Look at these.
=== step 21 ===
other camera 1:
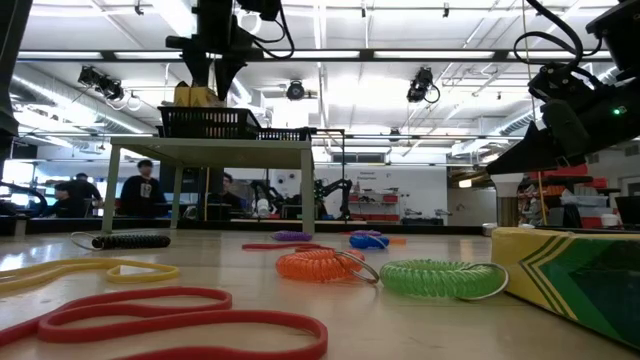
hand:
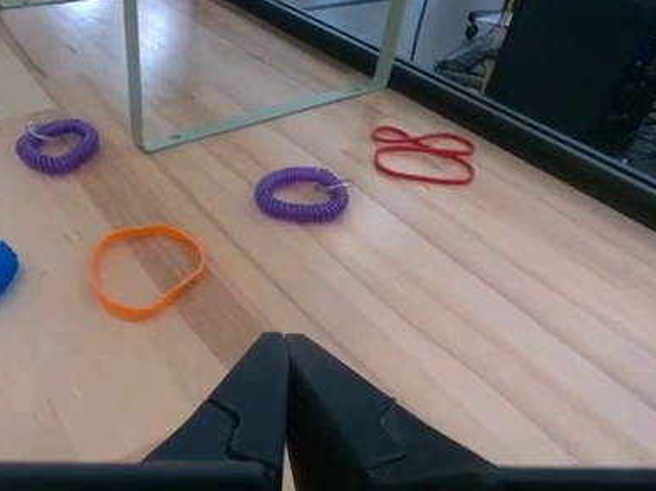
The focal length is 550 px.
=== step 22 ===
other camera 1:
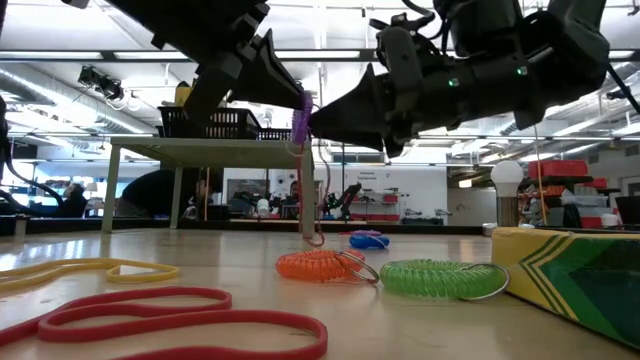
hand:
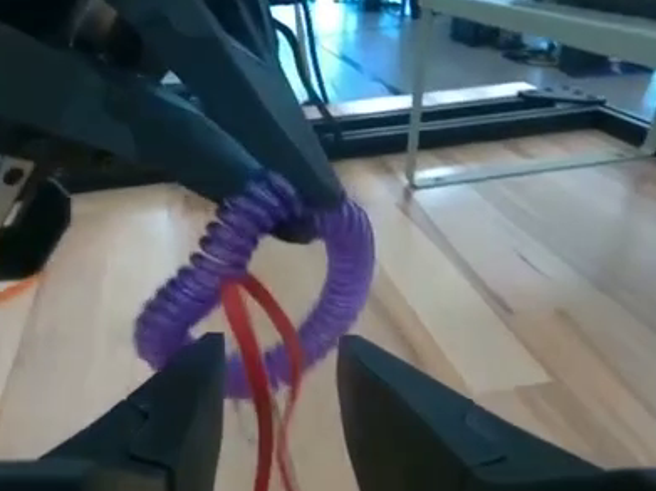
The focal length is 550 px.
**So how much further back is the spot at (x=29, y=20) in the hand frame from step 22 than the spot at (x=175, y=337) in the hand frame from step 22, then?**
Approx. 22 millimetres.

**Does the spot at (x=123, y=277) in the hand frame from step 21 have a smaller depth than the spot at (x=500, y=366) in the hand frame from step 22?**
Yes.

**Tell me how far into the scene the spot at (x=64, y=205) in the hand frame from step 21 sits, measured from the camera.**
Approx. 281 millimetres.

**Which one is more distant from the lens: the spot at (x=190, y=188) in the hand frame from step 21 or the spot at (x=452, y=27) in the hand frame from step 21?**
The spot at (x=452, y=27) in the hand frame from step 21.

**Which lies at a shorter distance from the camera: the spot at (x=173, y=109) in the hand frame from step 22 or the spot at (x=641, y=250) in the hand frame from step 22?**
The spot at (x=173, y=109) in the hand frame from step 22.

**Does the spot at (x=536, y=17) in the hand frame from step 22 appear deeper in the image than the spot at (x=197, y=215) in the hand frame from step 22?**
No.

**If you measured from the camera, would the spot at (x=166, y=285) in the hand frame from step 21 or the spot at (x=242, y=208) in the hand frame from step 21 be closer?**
The spot at (x=166, y=285) in the hand frame from step 21.

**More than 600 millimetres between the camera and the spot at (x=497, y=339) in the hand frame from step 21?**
No.

